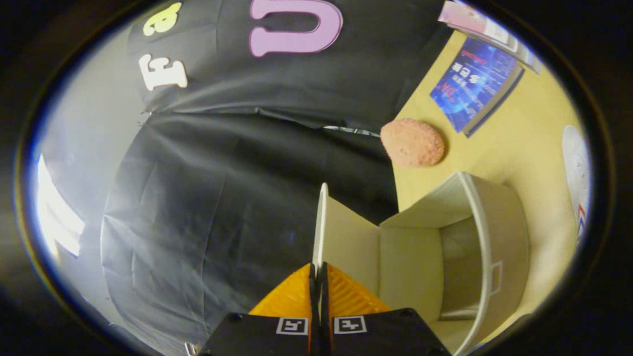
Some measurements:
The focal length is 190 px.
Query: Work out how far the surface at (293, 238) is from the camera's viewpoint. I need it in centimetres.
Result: 59.2 centimetres
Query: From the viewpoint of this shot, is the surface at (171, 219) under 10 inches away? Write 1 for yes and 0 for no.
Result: 0
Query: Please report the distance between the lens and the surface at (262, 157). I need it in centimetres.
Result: 72.8 centimetres
